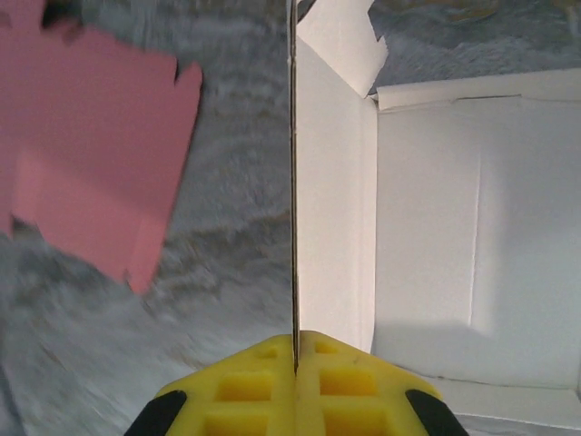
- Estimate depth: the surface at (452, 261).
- It's 24.3 cm away.
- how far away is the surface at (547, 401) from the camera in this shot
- The camera is 22.8 cm from the surface at (547, 401).
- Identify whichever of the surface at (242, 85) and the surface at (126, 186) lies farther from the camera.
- The surface at (126, 186) is the more distant one.
